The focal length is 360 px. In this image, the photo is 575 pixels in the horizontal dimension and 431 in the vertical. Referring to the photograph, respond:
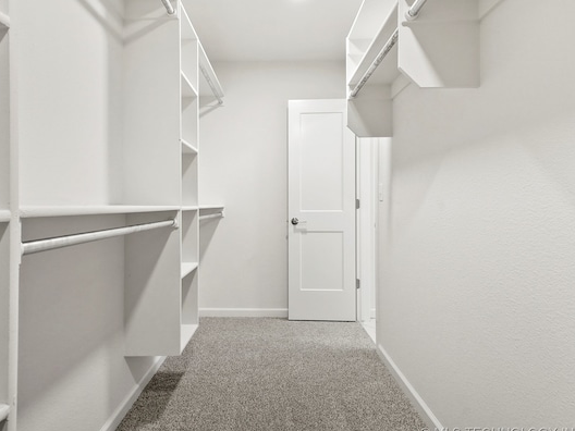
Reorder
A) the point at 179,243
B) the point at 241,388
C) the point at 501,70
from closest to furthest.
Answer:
the point at 501,70 → the point at 179,243 → the point at 241,388

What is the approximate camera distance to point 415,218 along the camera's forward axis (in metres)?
1.89

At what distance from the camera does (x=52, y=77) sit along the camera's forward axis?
3.83 feet

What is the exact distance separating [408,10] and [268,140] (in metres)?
2.39

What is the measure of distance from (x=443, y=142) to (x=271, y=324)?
2269 millimetres

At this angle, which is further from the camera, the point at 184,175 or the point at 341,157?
the point at 341,157

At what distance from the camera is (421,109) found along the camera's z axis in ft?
5.70

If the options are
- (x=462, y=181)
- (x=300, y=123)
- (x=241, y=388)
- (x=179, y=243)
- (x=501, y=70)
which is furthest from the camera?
(x=300, y=123)

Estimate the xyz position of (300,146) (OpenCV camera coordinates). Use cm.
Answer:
(11, -64, 333)

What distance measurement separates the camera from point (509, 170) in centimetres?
112

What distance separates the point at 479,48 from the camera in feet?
4.16

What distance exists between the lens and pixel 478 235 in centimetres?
129

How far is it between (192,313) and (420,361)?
1287 millimetres

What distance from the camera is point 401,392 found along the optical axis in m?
2.01

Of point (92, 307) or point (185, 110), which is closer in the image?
point (92, 307)

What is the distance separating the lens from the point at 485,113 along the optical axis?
4.07 feet

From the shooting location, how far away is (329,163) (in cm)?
334

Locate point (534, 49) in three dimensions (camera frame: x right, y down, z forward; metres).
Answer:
(0.68, -0.46, 1.02)

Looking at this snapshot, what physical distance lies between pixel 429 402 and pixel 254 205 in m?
2.26

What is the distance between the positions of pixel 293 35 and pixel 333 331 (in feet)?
8.21

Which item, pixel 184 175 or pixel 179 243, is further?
pixel 184 175

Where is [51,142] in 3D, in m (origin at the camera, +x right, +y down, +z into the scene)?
(-0.79, -0.25, 1.16)

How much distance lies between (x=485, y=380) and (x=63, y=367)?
4.79 ft
